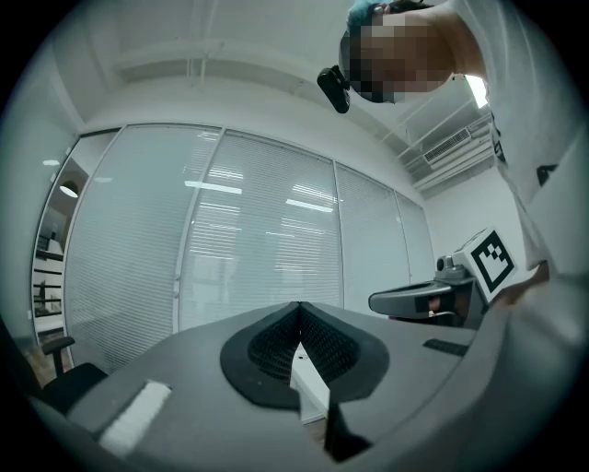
Estimate the camera's range to point (261,181). Reply in plain English.
About 95.1 cm from the camera.
Estimate the camera's range to point (240,301). Reply in plain English.
About 72.2 cm from the camera.
Estimate the camera's range to point (176,314). Reply in plain English.
About 54.7 cm from the camera.
Estimate the camera's range to point (344,120). Reply in plain English.
About 169.6 cm from the camera.
Estimate the camera's range to point (394,300). Reply in plain English.
About 14.3 cm from the camera.
Estimate the camera's range to point (413,240). Reply in plain English.
About 159.9 cm from the camera.
Is the separation between point (213,289) and the camera under 160 cm? Reply YES or NO.
YES.
